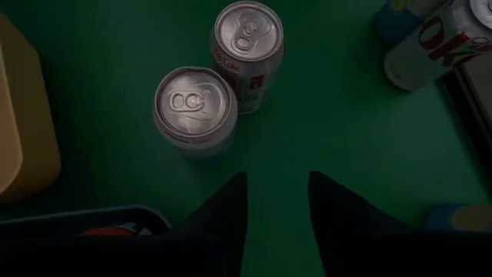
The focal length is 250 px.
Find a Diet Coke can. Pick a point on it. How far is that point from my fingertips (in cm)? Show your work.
Where the fingertips would meet: at (270, 182), depth ~ 10.9 cm
Diet Coke can: at (450, 39), depth ~ 24.8 cm
Forward = object depth - fingertip depth = 24.8 - 10.9 = 13.9 cm
Right of the fingertips ~ 19.5 cm
Down from the fingertips ~ -11.9 cm
Total distance = sqrt(forward**2 + right**2 + down**2) = sqrt(13.9**2 + 19.5**2 + (-11.9)**2) = 26.7 cm
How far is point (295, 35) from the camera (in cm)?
34.8
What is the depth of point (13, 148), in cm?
27.8
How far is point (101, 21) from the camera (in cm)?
32.4
